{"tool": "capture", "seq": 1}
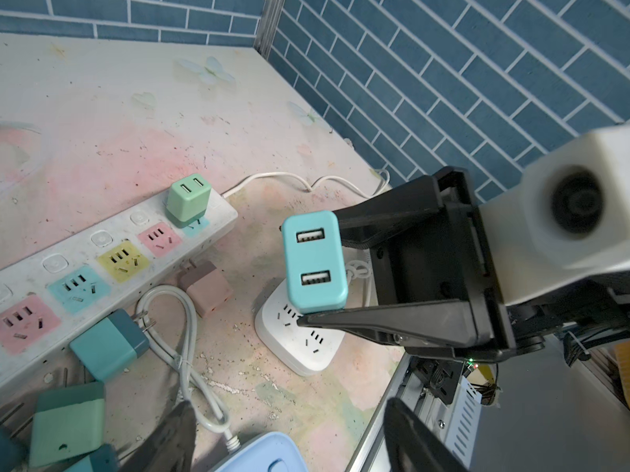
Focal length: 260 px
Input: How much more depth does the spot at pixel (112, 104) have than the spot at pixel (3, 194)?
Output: 14.2 centimetres
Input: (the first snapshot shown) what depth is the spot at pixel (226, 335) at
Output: 28.4 centimetres
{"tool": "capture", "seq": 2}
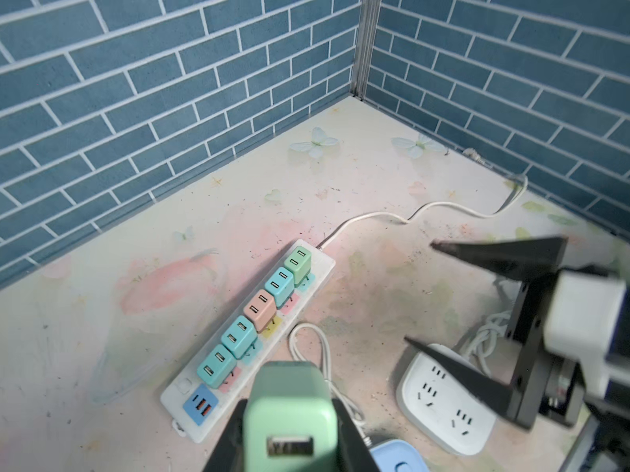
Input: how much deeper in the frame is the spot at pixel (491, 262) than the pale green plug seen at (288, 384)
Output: 15.2 centimetres
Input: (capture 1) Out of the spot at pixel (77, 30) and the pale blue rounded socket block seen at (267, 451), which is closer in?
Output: the pale blue rounded socket block seen at (267, 451)
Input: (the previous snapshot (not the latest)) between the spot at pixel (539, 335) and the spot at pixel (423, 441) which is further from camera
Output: the spot at pixel (539, 335)
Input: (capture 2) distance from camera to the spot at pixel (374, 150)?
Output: 66.3 centimetres
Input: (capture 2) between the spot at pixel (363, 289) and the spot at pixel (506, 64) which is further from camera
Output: the spot at pixel (506, 64)
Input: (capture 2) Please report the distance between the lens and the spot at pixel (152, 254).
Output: 47.2 centimetres
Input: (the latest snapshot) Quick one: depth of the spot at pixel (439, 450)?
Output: 32.1 centimetres
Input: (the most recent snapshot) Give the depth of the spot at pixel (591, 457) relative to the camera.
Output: 33.3 centimetres
